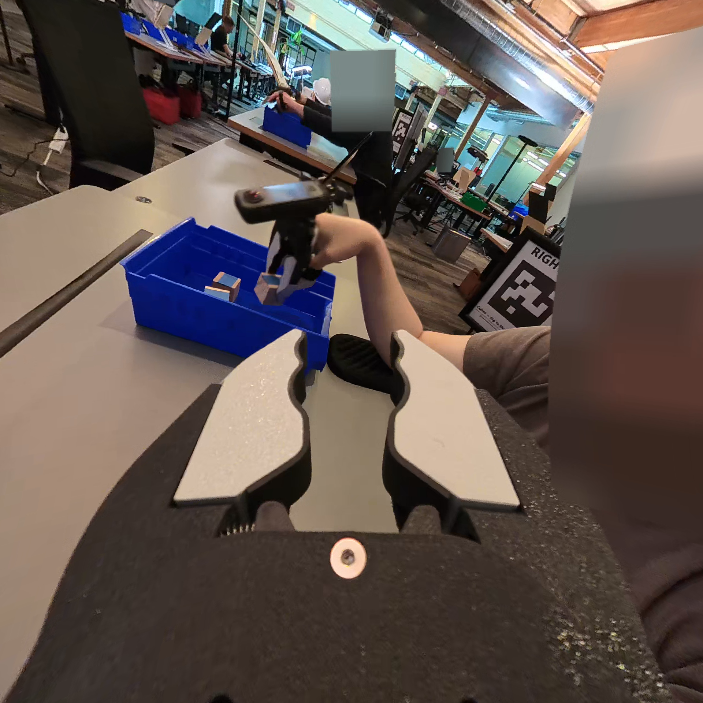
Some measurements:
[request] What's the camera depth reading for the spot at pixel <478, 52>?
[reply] 4.723 m.
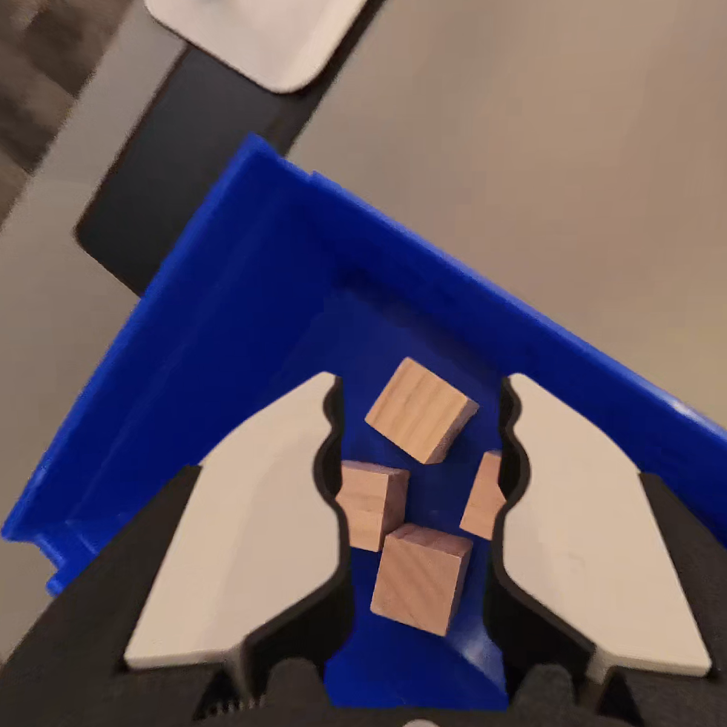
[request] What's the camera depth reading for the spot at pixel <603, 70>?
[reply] 0.267 m.
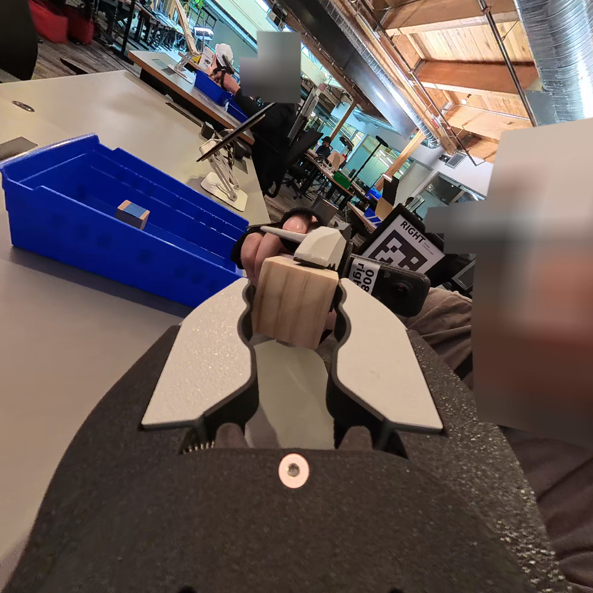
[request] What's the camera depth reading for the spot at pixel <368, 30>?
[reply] 4.534 m.
